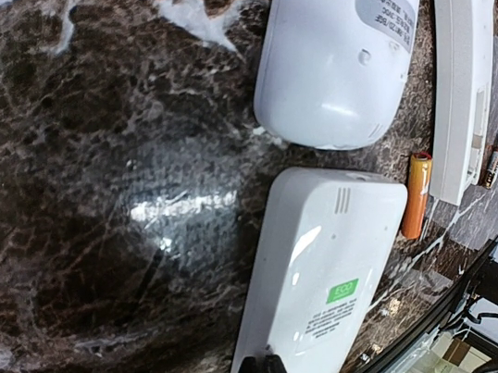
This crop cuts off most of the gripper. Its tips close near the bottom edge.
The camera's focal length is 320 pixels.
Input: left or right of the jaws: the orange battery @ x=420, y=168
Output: right
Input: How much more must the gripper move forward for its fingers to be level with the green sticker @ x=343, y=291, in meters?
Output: 0.017m from the fingertips.
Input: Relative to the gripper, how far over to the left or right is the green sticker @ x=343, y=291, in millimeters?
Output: Approximately 27mm to the right.
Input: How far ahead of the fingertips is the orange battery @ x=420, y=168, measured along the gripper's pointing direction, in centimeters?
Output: Approx. 5.9cm.
